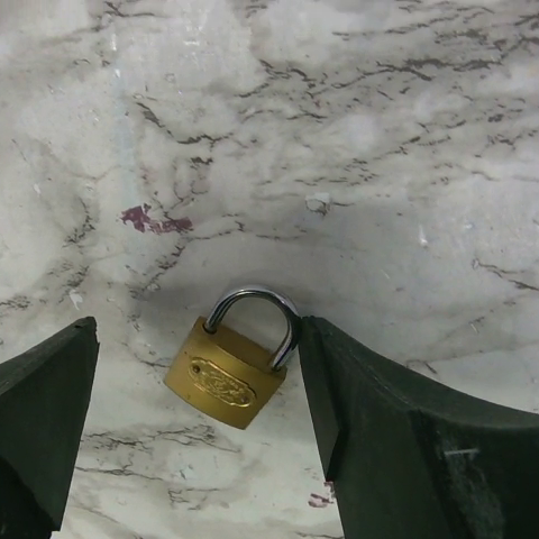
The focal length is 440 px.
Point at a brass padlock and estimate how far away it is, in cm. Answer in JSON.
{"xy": [222, 373], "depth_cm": 15.1}
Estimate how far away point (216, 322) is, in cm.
15.6
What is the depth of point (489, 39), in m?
0.11
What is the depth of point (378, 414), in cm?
8.4
